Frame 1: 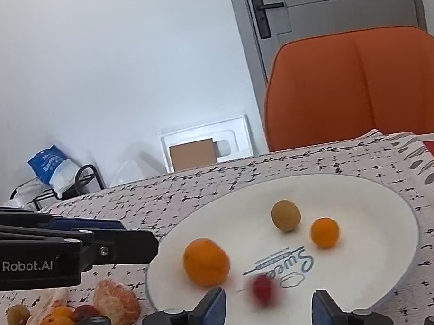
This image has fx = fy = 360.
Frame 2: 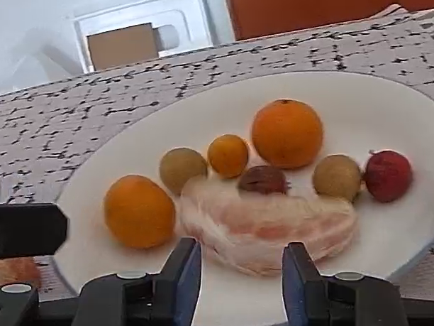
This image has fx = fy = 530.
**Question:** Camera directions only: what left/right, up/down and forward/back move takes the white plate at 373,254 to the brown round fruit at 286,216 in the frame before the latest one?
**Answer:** Left by 6.3 centimeters / up by 2.8 centimeters / forward by 5.2 centimeters

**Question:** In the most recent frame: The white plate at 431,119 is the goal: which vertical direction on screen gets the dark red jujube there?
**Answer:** Up

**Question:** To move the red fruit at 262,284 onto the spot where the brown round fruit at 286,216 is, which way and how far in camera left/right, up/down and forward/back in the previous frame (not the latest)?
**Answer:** Right by 2.0 centimeters / up by 5.1 centimeters / forward by 4.4 centimeters

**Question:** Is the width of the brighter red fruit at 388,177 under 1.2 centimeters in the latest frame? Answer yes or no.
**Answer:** No

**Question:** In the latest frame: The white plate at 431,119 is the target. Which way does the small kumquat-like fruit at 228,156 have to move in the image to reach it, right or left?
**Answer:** Right

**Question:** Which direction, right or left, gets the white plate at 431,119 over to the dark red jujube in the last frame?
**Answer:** Left

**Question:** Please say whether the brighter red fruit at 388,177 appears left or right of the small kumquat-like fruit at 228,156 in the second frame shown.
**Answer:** Right

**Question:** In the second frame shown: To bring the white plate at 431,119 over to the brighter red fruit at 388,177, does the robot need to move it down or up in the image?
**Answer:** Down

